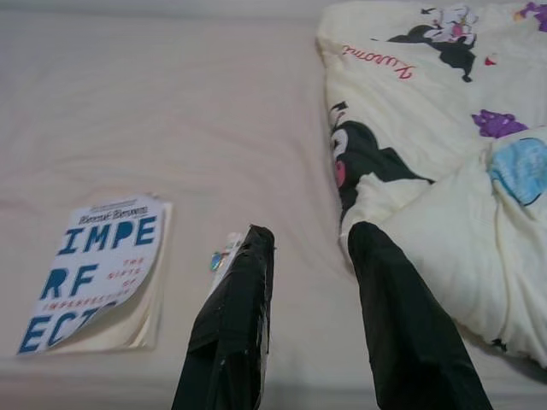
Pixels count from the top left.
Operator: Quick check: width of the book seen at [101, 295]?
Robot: 9.3 centimetres
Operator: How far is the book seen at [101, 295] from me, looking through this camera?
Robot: 25.9 centimetres
